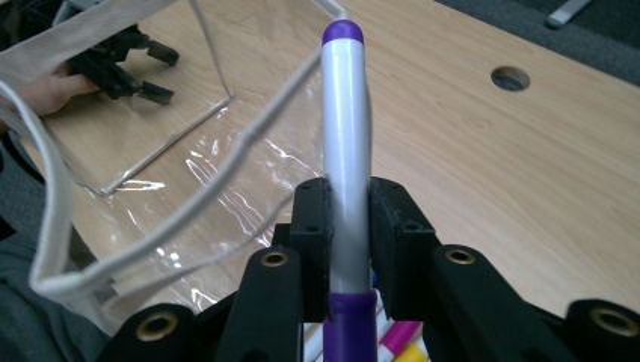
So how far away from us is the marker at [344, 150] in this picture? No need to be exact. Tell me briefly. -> The marker at [344, 150] appears at a camera distance of 4 in.
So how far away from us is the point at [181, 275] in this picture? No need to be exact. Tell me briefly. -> The point at [181, 275] appears at a camera distance of 13 in.
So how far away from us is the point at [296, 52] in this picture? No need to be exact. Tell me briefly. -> The point at [296, 52] appears at a camera distance of 19 in.
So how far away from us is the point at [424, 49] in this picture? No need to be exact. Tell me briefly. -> The point at [424, 49] appears at a camera distance of 19 in.
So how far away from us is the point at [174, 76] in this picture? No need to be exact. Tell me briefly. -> The point at [174, 76] appears at a camera distance of 19 in.
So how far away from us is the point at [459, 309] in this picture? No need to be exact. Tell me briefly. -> The point at [459, 309] appears at a camera distance of 2 in.
